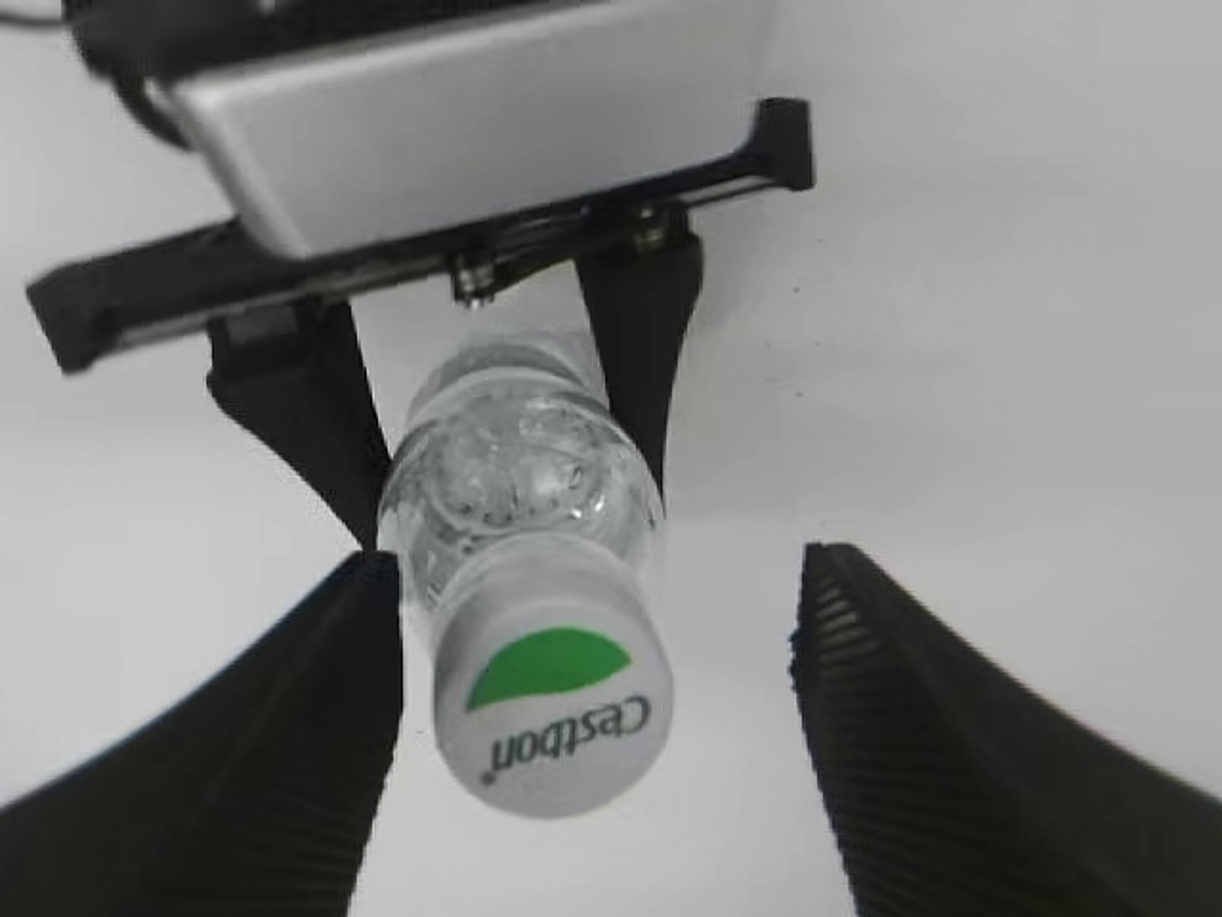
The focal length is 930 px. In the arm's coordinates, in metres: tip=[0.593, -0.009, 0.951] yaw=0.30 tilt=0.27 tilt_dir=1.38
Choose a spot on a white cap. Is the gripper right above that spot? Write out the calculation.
White cap: pixel (554, 686)
Going straight down, the gripper lands at: (606, 620)
Gap right in the picture: about -0.007 m
Gap up in the picture: about -0.006 m
Picture right, in the arm's axes = (cos(yaw), sin(yaw)) = (cos(0.30), sin(0.30)) = (0.955, 0.296)
Picture up, in the arm's axes = (-sin(yaw), cos(yaw)) = (-0.296, 0.955)
Move = gap right * picture right + gap up * picture up = -0.007 * (0.955, 0.296) + (-0.006) * (-0.296, 0.955) = (-0.005, -0.008) m
Goal = tip + move = (0.593, -0.009) + (-0.005, -0.008) = (0.588, -0.017) m
Length of the move = sqrt((-0.005)^2 + (-0.008)^2) = 0.009 m
Lined up (within 0.02 m)? 0.009 < 0.02, so yes
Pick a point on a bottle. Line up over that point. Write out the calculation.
Bottle: pixel (520, 516)
Going straight down, the gripper lands at: (606, 620)
Gap right in the picture: about -0.010 m
Gap up in the picture: about 0.003 m
Picture right, in the arm's axes = (cos(yaw), sin(yaw)) = (cos(0.30), sin(0.30)) = (0.955, 0.296)
Picture up, in the arm's axes = (-sin(yaw), cos(yaw)) = (-0.296, 0.955)
Move = gap right * picture right + gap up * picture up = -0.010 * (0.955, 0.296) + 0.003 * (-0.296, 0.955) = (-0.010, 0.000) m
Goal = tip + move = (0.593, -0.009) + (-0.010, 0.000) = (0.583, -0.009) m
Length of the move = sqrt((-0.010)^2 + 0.000^2) = 0.010 m
Lined up before moving (within 0.02 m)? 0.010 < 0.02, so yes
